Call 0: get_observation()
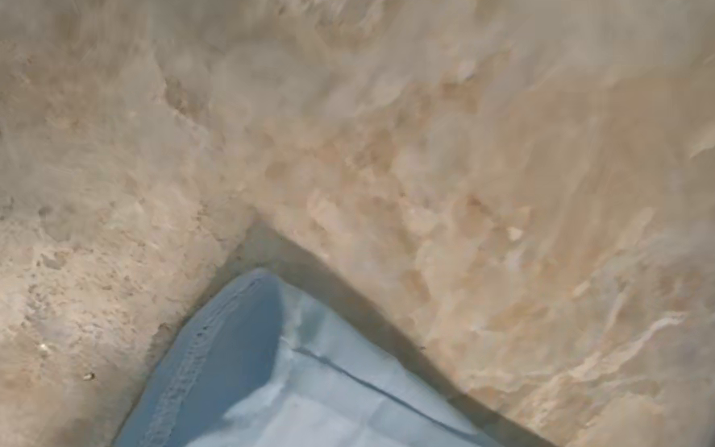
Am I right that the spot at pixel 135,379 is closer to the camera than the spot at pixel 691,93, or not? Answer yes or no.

yes

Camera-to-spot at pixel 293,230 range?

0.169 m

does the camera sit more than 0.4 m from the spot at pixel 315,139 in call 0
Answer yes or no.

no

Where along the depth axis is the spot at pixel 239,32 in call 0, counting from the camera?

0.151 m

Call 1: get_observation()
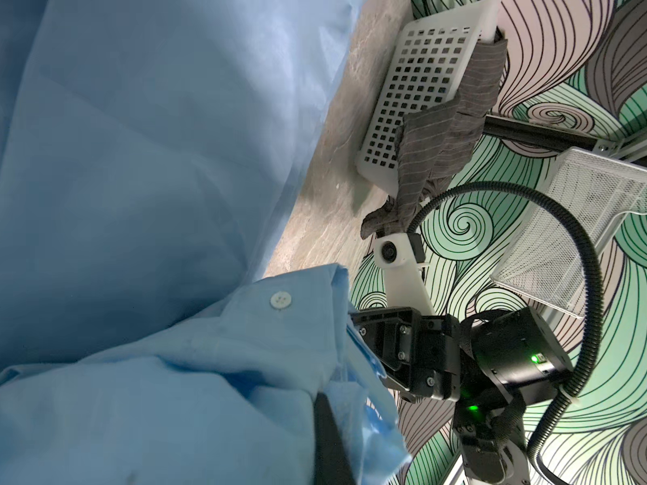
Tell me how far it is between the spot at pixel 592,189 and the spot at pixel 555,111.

0.154 m

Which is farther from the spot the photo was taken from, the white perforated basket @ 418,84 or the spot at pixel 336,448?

the white perforated basket @ 418,84

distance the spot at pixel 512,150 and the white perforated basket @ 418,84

0.440 m

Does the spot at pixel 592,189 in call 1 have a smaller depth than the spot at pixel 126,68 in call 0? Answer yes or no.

no

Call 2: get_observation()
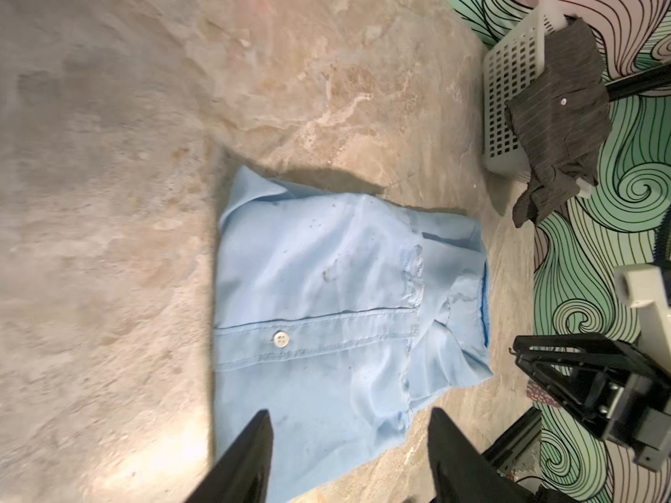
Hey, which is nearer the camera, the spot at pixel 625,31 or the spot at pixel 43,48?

the spot at pixel 43,48

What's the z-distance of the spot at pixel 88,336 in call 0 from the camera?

0.137 m

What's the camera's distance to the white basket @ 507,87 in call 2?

0.448 m

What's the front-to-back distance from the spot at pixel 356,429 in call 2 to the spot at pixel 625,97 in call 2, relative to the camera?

0.354 m

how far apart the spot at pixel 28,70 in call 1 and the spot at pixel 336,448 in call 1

0.136 m

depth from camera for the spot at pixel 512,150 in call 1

0.663 m

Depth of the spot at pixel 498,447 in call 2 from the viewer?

0.534 m

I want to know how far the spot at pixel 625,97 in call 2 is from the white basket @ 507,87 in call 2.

0.418 m

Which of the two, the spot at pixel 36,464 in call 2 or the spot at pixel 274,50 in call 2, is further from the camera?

the spot at pixel 274,50 in call 2

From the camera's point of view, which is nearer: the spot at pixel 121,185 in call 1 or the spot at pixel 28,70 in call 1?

the spot at pixel 28,70 in call 1

